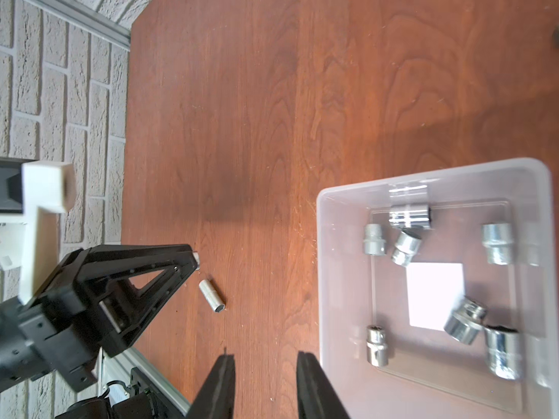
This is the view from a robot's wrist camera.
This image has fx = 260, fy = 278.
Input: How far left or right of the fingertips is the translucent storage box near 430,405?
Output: Approximately 11.8 centimeters right.
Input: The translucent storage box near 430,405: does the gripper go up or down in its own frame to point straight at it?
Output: Go down.
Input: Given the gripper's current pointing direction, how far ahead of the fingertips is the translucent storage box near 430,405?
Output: 5.0 centimeters from the fingertips.
